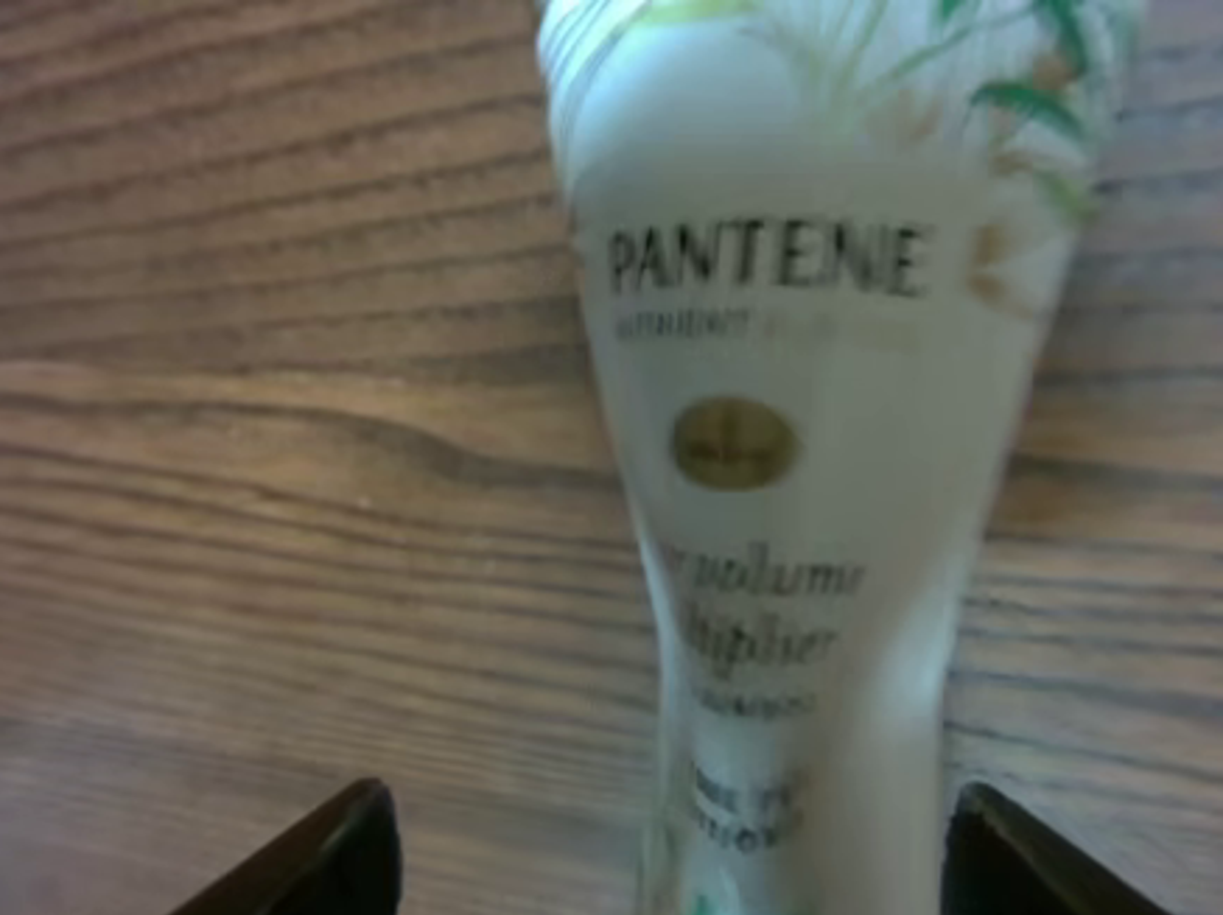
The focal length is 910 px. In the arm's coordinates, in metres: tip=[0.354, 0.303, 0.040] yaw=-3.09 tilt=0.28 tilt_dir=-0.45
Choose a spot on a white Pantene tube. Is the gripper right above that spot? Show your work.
White Pantene tube: at (826, 149)
Where the gripper would land: (679, 795)
Error right in the image ~ 0.012 m
Error up in the image ~ 0.067 m
Image right, in the arm's axes = (cos(yaw), sin(yaw)) = (cos(-3.09), sin(-3.09)) = (-0.999, -0.052)
Image up, in the arm's axes = (-sin(yaw), cos(yaw)) = (0.052, -0.999)
Move = error right * image right + error up * image up = 0.012 * (-0.999, -0.052) + 0.067 * (0.052, -0.999) = (-0.009, -0.068) m
Goal = tip + move = (0.354, 0.303) + (-0.009, -0.068) = (0.345, 0.235) m
Distance to move = sqrt((-0.009)**2 + (-0.068)**2) = 0.069 m
Lined up (within 0.02 m)? 0.069 >= 0.02, so no
